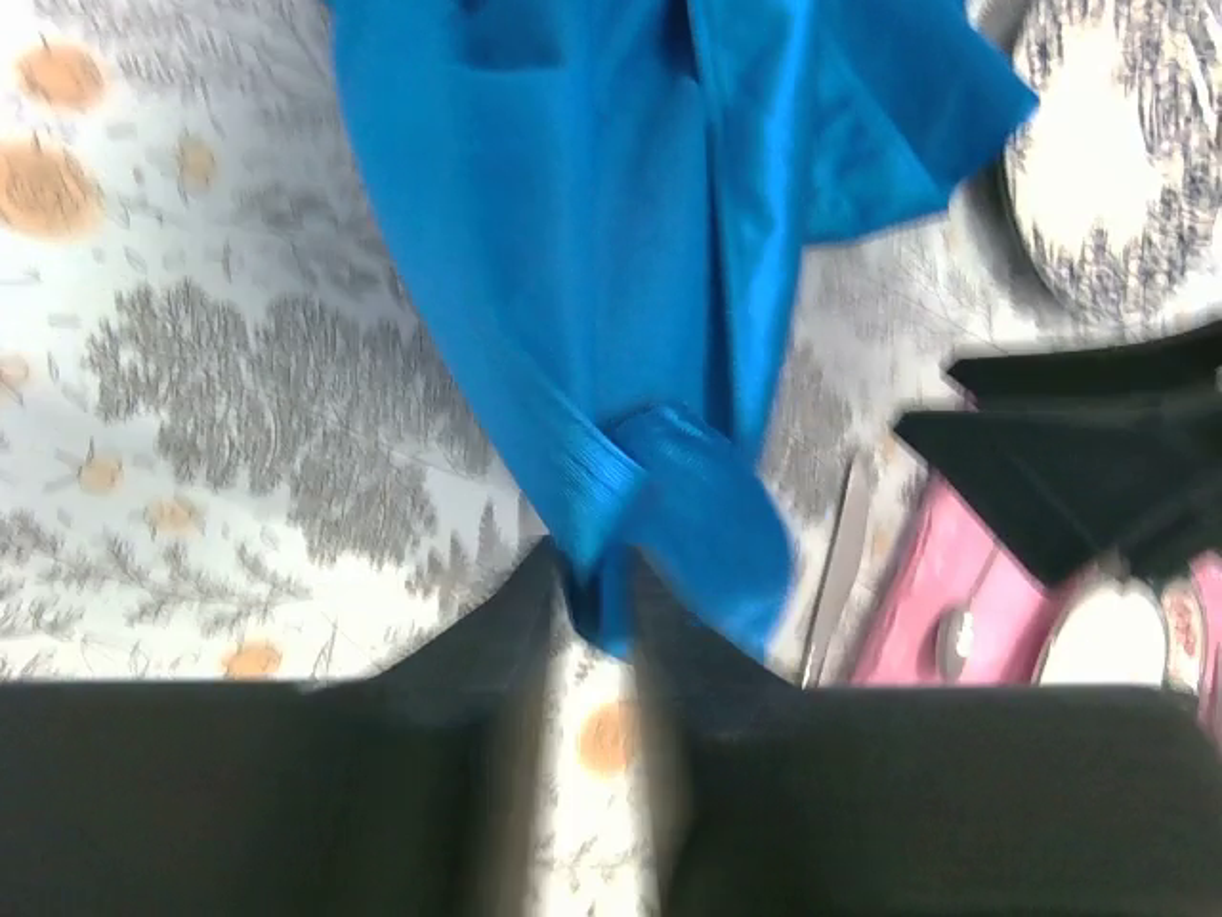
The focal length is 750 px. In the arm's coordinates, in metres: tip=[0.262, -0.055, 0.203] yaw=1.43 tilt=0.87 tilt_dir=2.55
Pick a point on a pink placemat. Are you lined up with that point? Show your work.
Pink placemat: pixel (951, 545)
Spot straight below the gripper: (390, 459)
Offset right in the image ≈ 0.326 m
Offset up in the image ≈ -0.064 m
Image right, in the arm's axes = (cos(yaw), sin(yaw)) = (cos(1.43), sin(1.43)) = (0.140, 0.990)
Image up, in the arm's axes = (-sin(yaw), cos(yaw)) = (-0.990, 0.140)
Move = offset right × image right + offset up × image up = 0.326 × (0.140, 0.990) + (-0.064) × (-0.990, 0.140) = (0.109, 0.314) m
Target = tip + move = (0.262, -0.055) + (0.109, 0.314) = (0.371, 0.259) m
Length of the move = √(0.109² + 0.314²) = 0.332 m
Lined up (within 0.02 m)? 0.332 ≥ 0.02, so no
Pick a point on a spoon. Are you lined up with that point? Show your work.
Spoon: pixel (951, 639)
Spot straight below the gripper: (390, 459)
Offset right in the image ≈ 0.326 m
Offset up in the image ≈ -0.121 m
Image right, in the arm's axes = (cos(yaw), sin(yaw)) = (cos(1.43), sin(1.43)) = (0.140, 0.990)
Image up, in the arm's axes = (-sin(yaw), cos(yaw)) = (-0.990, 0.140)
Move = offset right × image right + offset up × image up = 0.326 × (0.140, 0.990) + (-0.121) × (-0.990, 0.140) = (0.165, 0.306) m
Target = tip + move = (0.262, -0.055) + (0.165, 0.306) = (0.427, 0.251) m
Length of the move = √(0.165² + 0.306²) = 0.348 m
Lined up (within 0.02 m)? 0.348 ≥ 0.02, so no
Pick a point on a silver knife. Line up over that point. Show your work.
Silver knife: pixel (842, 564)
Spot straight below the gripper: (390, 459)
Offset right in the image ≈ 0.249 m
Offset up in the image ≈ -0.070 m
Image right, in the arm's axes = (cos(yaw), sin(yaw)) = (cos(1.43), sin(1.43)) = (0.140, 0.990)
Image up, in the arm's axes = (-sin(yaw), cos(yaw)) = (-0.990, 0.140)
Move = offset right × image right + offset up × image up = 0.249 × (0.140, 0.990) + (-0.070) × (-0.990, 0.140) = (0.104, 0.237) m
Target = tip + move = (0.262, -0.055) + (0.104, 0.237) = (0.366, 0.182) m
Length of the move = √(0.104² + 0.237²) = 0.259 m
Lined up already (within 0.02 m)? 0.259 ≥ 0.02, so no
